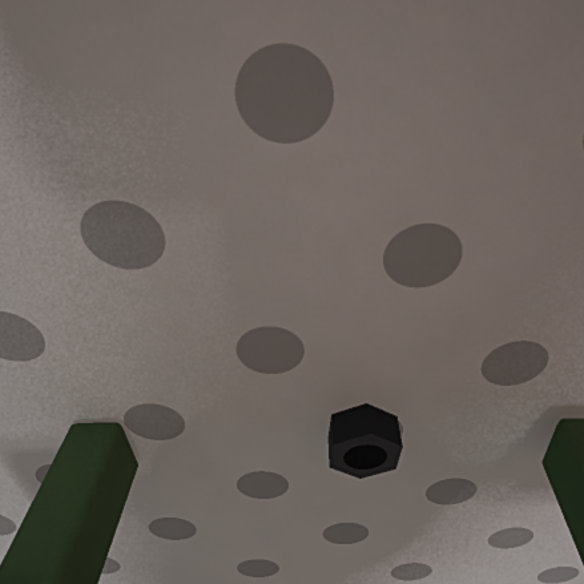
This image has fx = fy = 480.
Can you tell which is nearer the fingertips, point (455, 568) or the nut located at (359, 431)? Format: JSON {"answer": "nut located at (359, 431)"}
